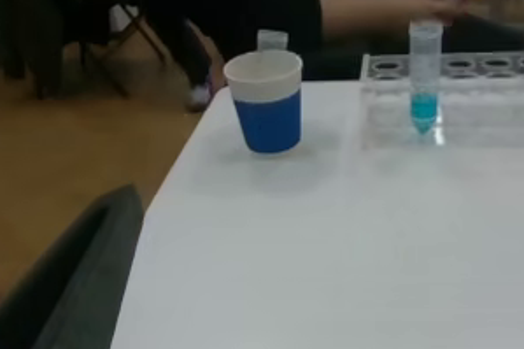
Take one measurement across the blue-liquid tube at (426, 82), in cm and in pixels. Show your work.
True size ≈ 10.6 cm
Edges: (426, 21), (426, 132)
Size in the image = 132 - 21 = 111 px
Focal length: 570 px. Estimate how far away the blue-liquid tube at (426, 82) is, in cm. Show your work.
Depth = focal length * true size / size in the image = 570 * 10.6 / 111 = 54.4 cm
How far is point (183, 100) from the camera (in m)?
2.39
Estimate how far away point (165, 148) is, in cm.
208.4
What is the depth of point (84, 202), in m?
1.86
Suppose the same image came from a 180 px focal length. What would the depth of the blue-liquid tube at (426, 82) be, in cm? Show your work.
Depth = focal length * true size / size in the image = 180 * 10.6 / 111 = 17.2 cm
